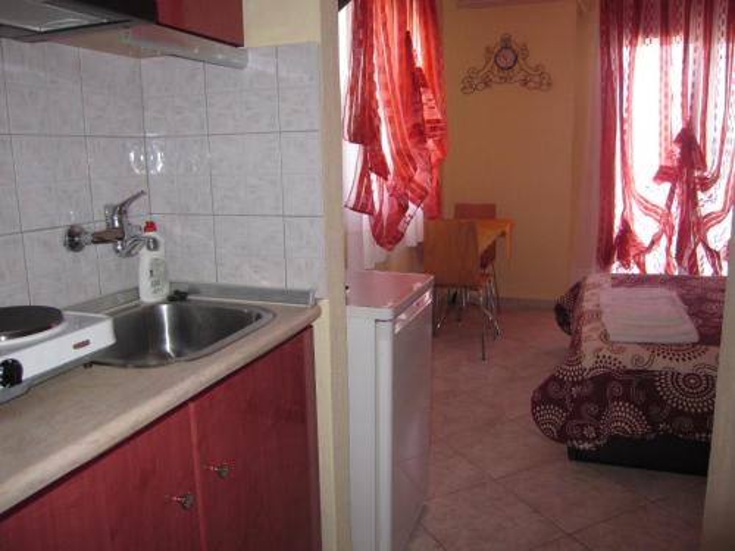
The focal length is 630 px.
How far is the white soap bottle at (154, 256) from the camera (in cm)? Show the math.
Endpoints: (151, 219), (154, 303)
Actual span ≈ 23.7 cm
Span in pixels = √((154 − 151)² + (303 − 219)²) = 84 px
Distance = focal length × actual span / span in pixels = 630 × 23.7 / 84 = 177.8 cm
